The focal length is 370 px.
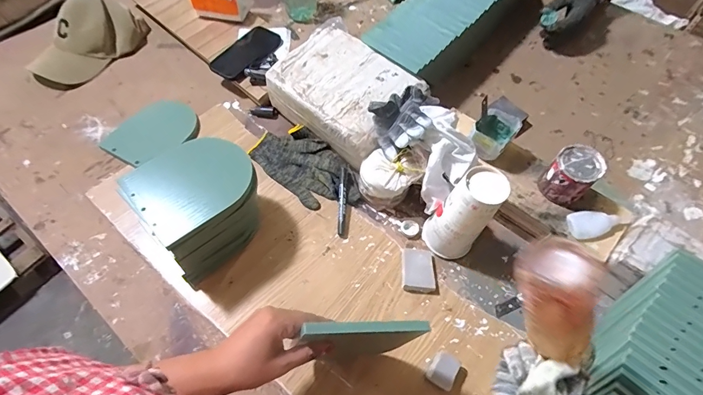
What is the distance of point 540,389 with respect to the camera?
13.13 inches

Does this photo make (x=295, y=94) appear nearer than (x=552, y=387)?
No

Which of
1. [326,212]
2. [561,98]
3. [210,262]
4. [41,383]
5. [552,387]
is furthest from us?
[561,98]

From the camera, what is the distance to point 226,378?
372 millimetres

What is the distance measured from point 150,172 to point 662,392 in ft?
2.28

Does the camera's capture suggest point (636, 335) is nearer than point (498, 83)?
Yes

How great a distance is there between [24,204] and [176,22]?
54.3 cm

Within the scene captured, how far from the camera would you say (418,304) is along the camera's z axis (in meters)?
0.60

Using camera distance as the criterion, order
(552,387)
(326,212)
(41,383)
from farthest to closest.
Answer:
(326,212)
(552,387)
(41,383)

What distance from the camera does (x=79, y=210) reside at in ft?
2.14

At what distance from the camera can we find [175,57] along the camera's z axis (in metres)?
0.90

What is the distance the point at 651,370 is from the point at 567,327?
7.67 inches

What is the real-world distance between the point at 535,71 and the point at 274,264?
707 millimetres

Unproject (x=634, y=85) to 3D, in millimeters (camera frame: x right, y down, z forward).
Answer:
(604, -239, 828)

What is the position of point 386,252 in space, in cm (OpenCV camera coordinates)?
(6.1, 9.6, 64.3)

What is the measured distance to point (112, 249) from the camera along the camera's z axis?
622 millimetres

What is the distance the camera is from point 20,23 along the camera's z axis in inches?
36.31

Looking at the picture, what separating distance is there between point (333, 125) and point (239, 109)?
268mm

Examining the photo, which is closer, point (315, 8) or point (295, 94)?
point (295, 94)

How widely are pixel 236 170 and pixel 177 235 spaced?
0.407 ft

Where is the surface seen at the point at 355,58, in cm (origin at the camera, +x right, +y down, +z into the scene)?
(0.6, -27.3, 73.2)

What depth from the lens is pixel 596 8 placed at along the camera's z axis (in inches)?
36.29

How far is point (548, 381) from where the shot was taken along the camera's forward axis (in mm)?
335
